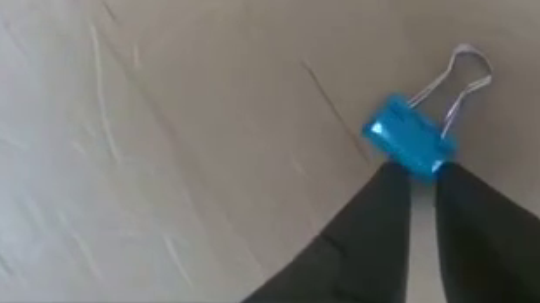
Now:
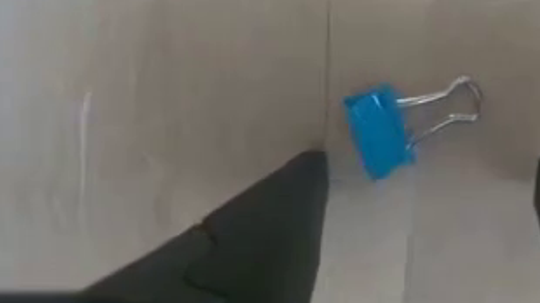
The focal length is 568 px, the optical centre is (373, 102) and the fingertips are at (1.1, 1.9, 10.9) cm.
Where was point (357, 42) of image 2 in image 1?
[346, 75]
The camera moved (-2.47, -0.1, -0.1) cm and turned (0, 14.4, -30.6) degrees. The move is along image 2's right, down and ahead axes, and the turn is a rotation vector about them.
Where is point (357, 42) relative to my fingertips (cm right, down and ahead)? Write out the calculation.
In image 1: (346, 75)
Lens distortion: small
Corrected for the turn = (346, 75) rotated by (0, -14.4, 30.6) degrees = (224, 25)
Parallax in x = 224 - 357 = -133 px
Pixels from centre = 224 - 373 = -149 px
Depth = (focal length * move right - pixels from centre * move ahead) / parallax = (568 * (-2.47) - (-149) * (-0.1)) / (-133) = (-1402.96 - 14.9) / (-133) = -1417.86 / (-133) = 10.7 cm
Right of the camera = (x - centre x) * depth / focal length = (357 - 373) * 10.7 / 568 = -0.3 cm
Down from the camera = (y - centre y) * depth / focal length = (42 - 102) * 10.7 / 568 = -1.1 cm
Offset = (right, down, depth) - fingertips = (-0.3, -1.1, 10.7) - (1.1, 1.9, 10.9) = (-1.4, -3.0, -0.2) cm
Is that point where the fingertips would close? no
